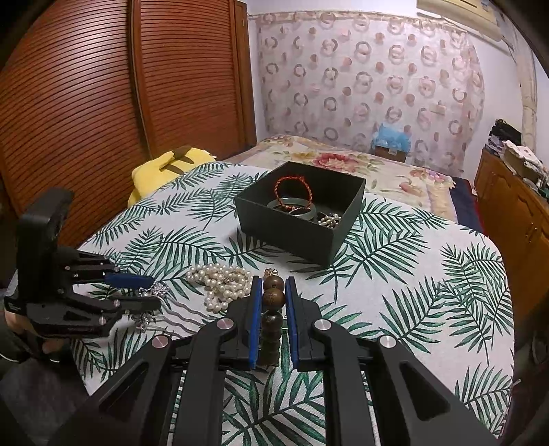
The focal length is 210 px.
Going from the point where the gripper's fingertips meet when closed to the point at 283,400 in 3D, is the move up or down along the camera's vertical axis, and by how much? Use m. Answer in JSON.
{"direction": "down", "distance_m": 0.096}

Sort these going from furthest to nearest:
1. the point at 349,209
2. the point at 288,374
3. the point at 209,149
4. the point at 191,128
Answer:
the point at 209,149
the point at 191,128
the point at 349,209
the point at 288,374

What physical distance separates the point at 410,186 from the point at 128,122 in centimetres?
141.7

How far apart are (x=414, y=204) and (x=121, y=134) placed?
134.3cm

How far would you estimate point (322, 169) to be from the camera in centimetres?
29.7

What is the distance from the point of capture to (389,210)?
29.9 centimetres

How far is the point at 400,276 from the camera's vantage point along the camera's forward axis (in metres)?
0.207

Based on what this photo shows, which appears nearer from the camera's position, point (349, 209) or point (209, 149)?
point (349, 209)

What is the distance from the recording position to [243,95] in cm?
122.4

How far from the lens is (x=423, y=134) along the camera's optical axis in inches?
56.91

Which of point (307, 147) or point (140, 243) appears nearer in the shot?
point (140, 243)

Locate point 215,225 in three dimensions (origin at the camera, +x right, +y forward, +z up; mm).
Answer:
(-85, 303, 9)

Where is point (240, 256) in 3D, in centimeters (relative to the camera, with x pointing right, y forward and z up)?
(-4.0, 25.2, -3.1)

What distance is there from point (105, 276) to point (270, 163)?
1072 millimetres

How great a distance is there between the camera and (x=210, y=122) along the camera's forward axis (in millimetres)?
1087

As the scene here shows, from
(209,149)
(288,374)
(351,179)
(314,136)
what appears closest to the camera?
(288,374)

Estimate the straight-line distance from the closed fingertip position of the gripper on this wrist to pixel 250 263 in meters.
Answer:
0.117

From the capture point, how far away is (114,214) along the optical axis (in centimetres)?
76.0

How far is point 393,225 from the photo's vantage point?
10.83 inches

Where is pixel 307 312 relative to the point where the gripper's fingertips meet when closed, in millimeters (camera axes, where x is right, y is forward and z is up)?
(14, -39, 0)

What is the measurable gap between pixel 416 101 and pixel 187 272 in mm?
2157

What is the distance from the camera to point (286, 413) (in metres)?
0.118

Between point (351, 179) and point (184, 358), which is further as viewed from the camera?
point (351, 179)

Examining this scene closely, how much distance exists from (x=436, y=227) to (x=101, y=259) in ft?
1.521

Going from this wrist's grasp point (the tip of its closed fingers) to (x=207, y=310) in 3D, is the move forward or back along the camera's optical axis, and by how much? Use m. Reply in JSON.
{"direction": "forward", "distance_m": 0.067}

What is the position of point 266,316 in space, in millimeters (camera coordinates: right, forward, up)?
(-4, 113, -48)

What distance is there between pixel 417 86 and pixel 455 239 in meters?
1.926
